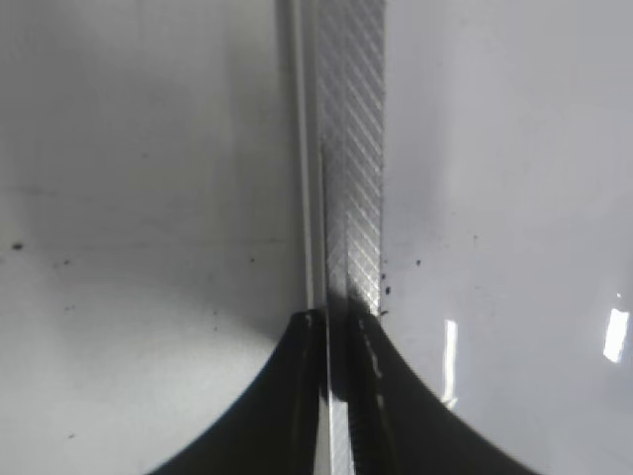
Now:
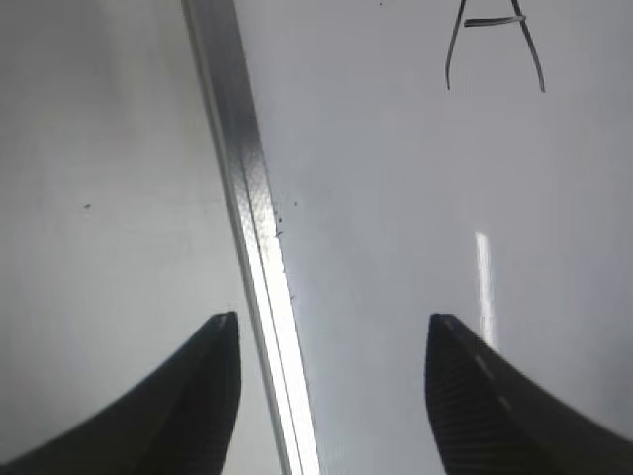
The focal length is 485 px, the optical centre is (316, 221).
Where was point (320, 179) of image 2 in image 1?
[463, 209]
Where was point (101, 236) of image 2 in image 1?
[43, 305]
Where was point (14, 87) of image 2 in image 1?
out of view
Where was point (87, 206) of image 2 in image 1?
[14, 246]
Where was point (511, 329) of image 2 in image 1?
out of view
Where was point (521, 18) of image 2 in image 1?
out of view
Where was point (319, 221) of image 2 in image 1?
[448, 280]
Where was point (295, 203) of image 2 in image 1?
[414, 249]
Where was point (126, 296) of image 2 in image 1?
[89, 414]
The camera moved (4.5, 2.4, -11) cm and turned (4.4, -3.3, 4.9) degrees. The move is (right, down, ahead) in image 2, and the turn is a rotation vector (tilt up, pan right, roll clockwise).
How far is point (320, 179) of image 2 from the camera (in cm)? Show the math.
In image 1: (463, 209)
Lens distortion: small
With the camera's turn undone = (463, 209) rotated by (-4.4, 3.3, -4.9) degrees = (494, 232)
Parallax in x = 494 - 320 = 174 px
Pixels from centre = 494 - 316 = 178 px
Depth = (focal length · move right - pixels from centre · move ahead) / parallax = (485 · 4.5 - 178 · (-11)) / 174 = (2182.5 - (-1958)) / 174 = 4140.5 / 174 = 23.8 cm
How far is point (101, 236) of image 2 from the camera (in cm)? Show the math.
In image 1: (43, 305)
Lens distortion: small
With the camera's turn undone = (43, 305) rotated by (-4.4, 3.3, -4.9) degrees = (84, 363)
Parallax in y = 363 - 236 = 127 px
Pixels from centre = 363 - 221 = 142 px
Depth = (focal length · move down - pixels from centre · move ahead) / parallax = (485 · 2.4 - 142 · (-11)) / 127 = (1164 - (-1562)) / 127 = 2726 / 127 = 21.5 cm
